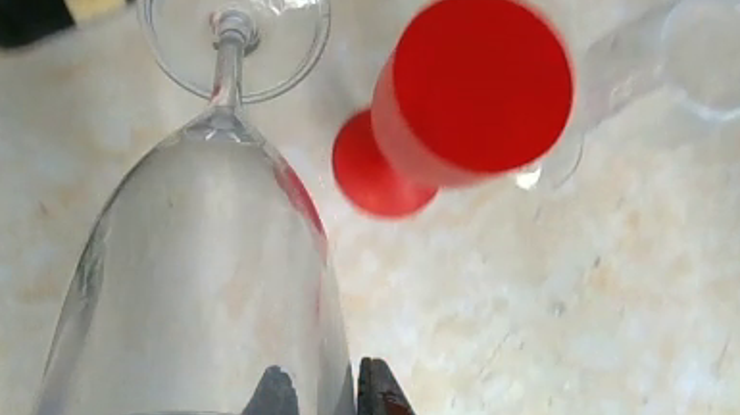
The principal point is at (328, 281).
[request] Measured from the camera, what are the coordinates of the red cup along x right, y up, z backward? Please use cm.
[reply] (6.4, 8.4, -32.7)
